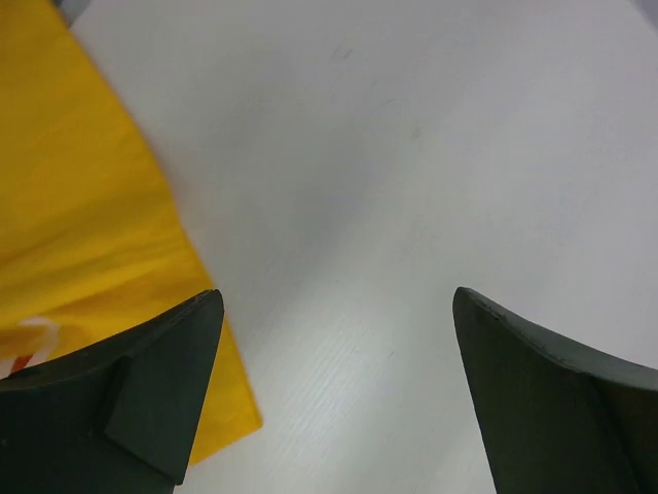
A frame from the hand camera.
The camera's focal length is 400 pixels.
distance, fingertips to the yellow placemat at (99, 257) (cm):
22.4
